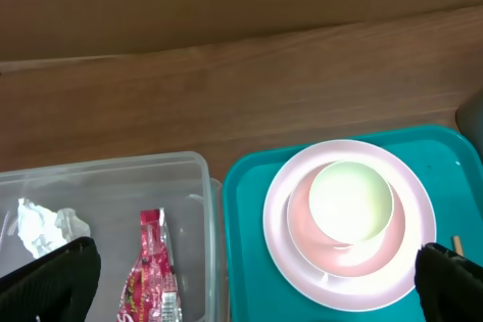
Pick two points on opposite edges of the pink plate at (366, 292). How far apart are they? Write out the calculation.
True span ≈ 18.3 cm
Edges: (313, 300), (381, 149)
Span in pixels = √((381 − 313)² + (300 − 149)²) = 166 px
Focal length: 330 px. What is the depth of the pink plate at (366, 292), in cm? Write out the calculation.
Distance from the camera = focal length × true span ÷ span in pixels = 330 × 18.3 ÷ 166 = 36.4 cm
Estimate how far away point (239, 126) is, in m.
0.45
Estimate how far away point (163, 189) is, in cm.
42.1
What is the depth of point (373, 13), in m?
0.48
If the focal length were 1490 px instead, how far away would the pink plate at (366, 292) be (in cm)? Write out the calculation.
Distance from the camera = focal length × true span ÷ span in pixels = 1490 × 18.3 ÷ 166 = 164.3 cm
